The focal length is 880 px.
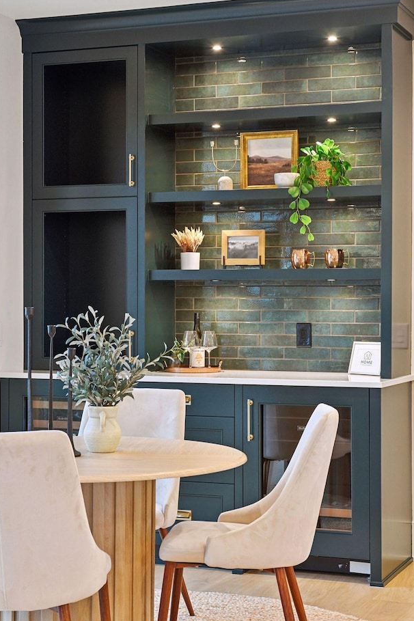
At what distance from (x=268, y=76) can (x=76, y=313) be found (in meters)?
1.64

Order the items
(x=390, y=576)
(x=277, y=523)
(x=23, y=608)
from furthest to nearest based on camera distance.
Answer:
(x=390, y=576)
(x=277, y=523)
(x=23, y=608)

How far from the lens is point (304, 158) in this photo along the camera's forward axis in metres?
4.19

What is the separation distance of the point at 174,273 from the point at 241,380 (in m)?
0.69

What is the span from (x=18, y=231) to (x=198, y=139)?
3.54ft

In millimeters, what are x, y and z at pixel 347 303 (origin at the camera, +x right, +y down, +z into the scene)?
(716, -35, 4471)

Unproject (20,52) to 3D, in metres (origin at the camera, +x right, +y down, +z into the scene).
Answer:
(-0.97, -1.34, 4.56)

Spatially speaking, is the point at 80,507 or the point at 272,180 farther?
the point at 272,180

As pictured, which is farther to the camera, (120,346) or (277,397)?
(277,397)

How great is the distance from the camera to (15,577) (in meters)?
2.25

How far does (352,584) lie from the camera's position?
12.8 ft

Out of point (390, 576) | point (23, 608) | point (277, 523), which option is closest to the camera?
point (23, 608)

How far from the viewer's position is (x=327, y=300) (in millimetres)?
4506

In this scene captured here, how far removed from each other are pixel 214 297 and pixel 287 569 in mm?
2098

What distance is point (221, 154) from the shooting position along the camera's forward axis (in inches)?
185

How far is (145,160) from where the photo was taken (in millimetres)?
4374

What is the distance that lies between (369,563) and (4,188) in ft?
8.30

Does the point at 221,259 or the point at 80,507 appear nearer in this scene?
the point at 80,507

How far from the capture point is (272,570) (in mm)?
2840

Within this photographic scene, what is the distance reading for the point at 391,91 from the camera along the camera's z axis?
4015 mm

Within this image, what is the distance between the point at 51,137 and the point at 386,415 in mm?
2259

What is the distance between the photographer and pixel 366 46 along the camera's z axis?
4.40m

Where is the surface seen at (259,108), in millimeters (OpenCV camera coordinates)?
(256, -986, 4290)
